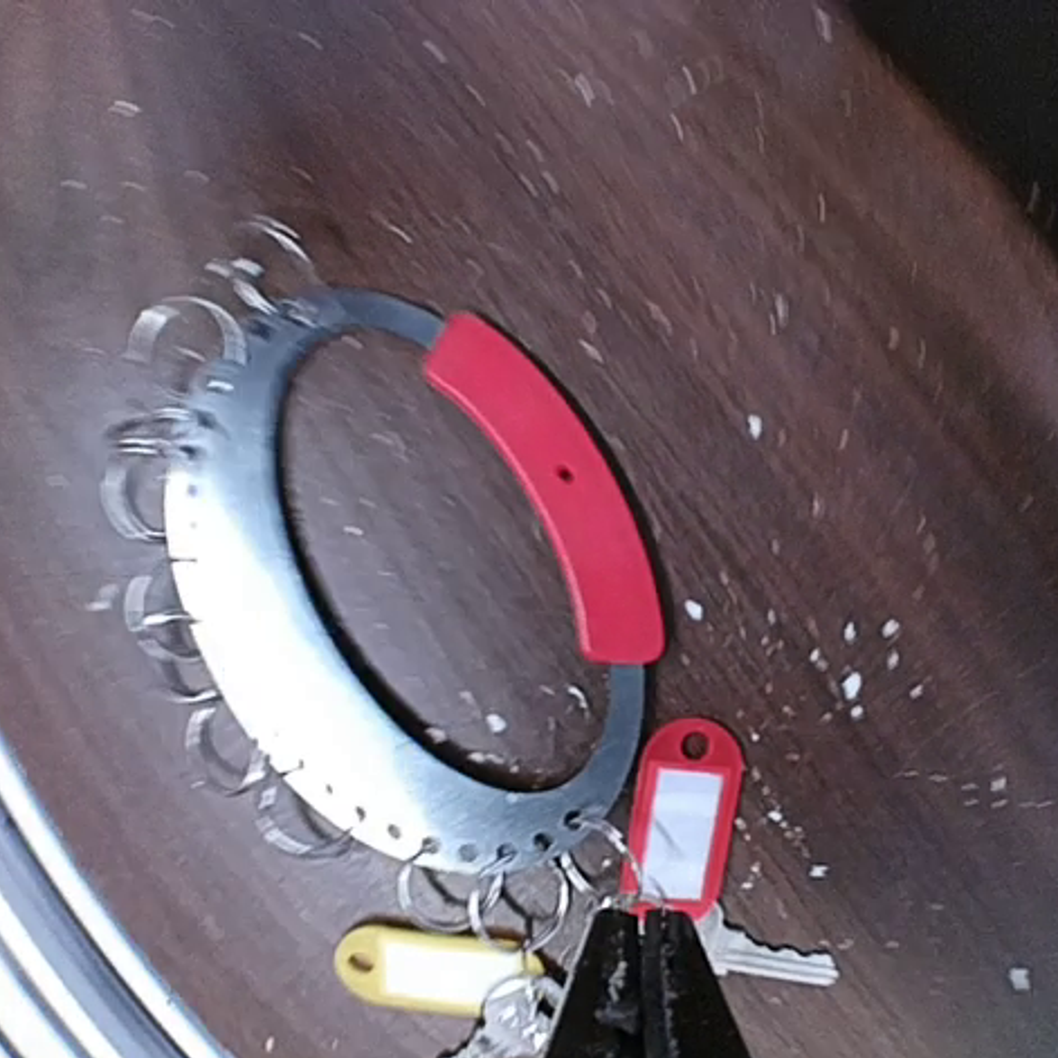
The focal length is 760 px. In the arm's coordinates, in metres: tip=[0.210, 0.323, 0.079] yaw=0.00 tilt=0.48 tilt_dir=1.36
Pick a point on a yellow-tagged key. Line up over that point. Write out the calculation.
Yellow-tagged key: at (391, 967)
Going straight down, the gripper lands at: (609, 810)
Gap right in the picture ≈ -0.051 m
Gap up in the picture ≈ -0.038 m
Picture right, in the arm's axes = (cos(yaw), sin(yaw)) = (cos(0.00), sin(0.00)) = (1.000, 0.000)
Picture up, in the arm's axes = (-sin(yaw), cos(yaw)) = (0.000, 1.000)
Move = gap right × picture right + gap up × picture up = -0.051 × (1.000, 0.000) + (-0.038) × (0.000, 1.000) = (-0.051, -0.038) m
New position = tip + move = (0.210, 0.323) + (-0.051, -0.038) = (0.159, 0.285) m
Distance to move = √((-0.051)² + (-0.038)²) = 0.064 m
Lined up to begin with (within 0.02 m)? 0.064 ≥ 0.02, so no
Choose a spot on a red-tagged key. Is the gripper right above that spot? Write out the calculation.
Red-tagged key: at (692, 762)
Going straight down, the gripper lands at: (609, 810)
Gap right in the picture ≈ 0.018 m
Gap up in the picture ≈ 0.010 m
Picture right, in the arm's axes = (cos(yaw), sin(yaw)) = (cos(0.00), sin(0.00)) = (1.000, 0.000)
Picture up, in the arm's axes = (-sin(yaw), cos(yaw)) = (0.000, 1.000)
Move = gap right × picture right + gap up × picture up = 0.018 × (1.000, 0.000) + 0.010 × (0.000, 1.000) = (0.018, 0.010) m
New position = tip + move = (0.210, 0.323) + (0.018, 0.010) = (0.228, 0.333) m
Distance to move = √(0.018² + 0.010²) = 0.021 m
Lined up (within 0.02 m)? 0.021 ≥ 0.02, so no
